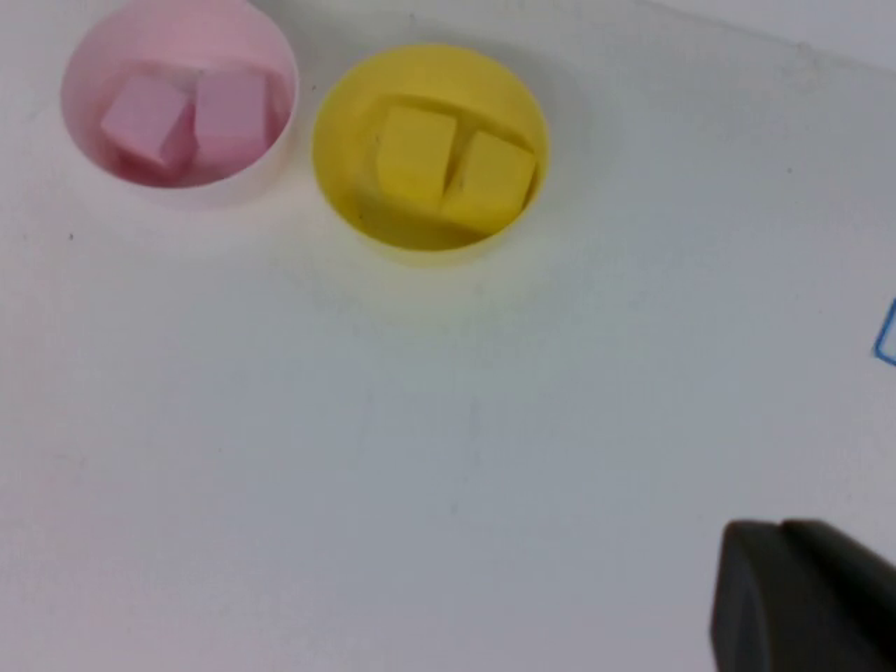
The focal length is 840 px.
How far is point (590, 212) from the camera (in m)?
0.476
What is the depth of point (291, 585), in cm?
41.0
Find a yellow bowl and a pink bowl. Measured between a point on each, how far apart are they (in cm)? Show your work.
Yellow bowl: pixel (336, 182), depth ≈ 45.8 cm
Pink bowl: pixel (84, 77), depth ≈ 44.3 cm
Offset in the image plane ≈ 13.9 cm
Depth offset = 45.8 − 44.3 = 1.5 cm
Distance = √(offset in the image plane² + depth offset²) = √(13.9² + 1.5²) = 14.0 cm
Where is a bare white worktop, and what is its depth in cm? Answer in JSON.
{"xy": [422, 464], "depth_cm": 43.0}
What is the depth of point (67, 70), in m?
0.433
